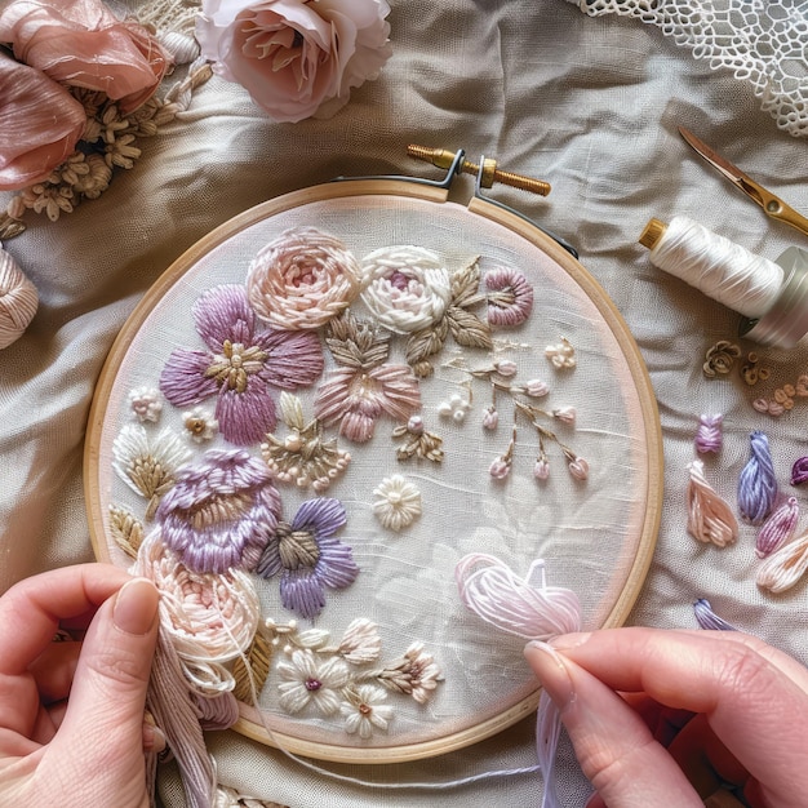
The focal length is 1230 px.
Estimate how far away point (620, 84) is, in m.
0.401
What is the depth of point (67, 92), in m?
0.376
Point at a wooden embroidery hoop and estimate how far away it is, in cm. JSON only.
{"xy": [435, 199], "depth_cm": 38.5}
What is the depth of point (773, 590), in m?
0.380
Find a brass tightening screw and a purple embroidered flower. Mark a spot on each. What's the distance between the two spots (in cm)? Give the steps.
Brass tightening screw: pixel (474, 169), depth ≈ 38.5 cm
Purple embroidered flower: pixel (239, 365), depth ≈ 38.0 cm
Gap in the image plane ≈ 9.6 cm
Depth gap = 38.5 − 38.0 = 0.5 cm
Distance = √(gap in the image plane² + depth gap²) = √(9.6² + 0.5²) = 9.6 cm
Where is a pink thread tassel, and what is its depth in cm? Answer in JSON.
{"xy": [709, 511], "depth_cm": 38.3}
